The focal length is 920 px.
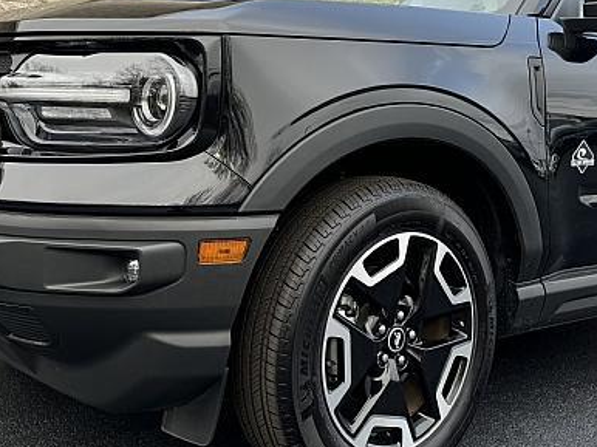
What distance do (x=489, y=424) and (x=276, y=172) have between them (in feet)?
4.56

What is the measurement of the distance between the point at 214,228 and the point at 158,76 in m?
0.38

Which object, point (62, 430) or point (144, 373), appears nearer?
point (144, 373)

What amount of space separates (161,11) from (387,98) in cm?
64

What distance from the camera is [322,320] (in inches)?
92.7

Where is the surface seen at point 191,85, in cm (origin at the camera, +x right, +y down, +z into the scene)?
(-26, -33, 217)

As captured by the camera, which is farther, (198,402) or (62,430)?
(62,430)

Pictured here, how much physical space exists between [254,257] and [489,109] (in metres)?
0.91

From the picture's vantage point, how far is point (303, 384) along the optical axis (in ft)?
7.61

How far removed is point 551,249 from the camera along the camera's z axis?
292cm

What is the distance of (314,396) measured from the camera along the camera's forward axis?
2.35 metres

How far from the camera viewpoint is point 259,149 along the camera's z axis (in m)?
2.23

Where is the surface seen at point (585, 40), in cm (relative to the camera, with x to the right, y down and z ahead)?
(95, -60, 297)

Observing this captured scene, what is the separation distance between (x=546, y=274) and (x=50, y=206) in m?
1.60

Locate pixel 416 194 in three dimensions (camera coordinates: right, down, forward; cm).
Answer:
(33, -8, 253)

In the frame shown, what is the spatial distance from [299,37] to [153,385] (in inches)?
36.3

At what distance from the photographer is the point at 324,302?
2.35 meters

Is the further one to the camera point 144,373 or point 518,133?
point 518,133

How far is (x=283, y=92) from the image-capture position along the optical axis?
89.3 inches

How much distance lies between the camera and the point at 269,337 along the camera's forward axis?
2.28 metres

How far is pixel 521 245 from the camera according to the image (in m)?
2.83
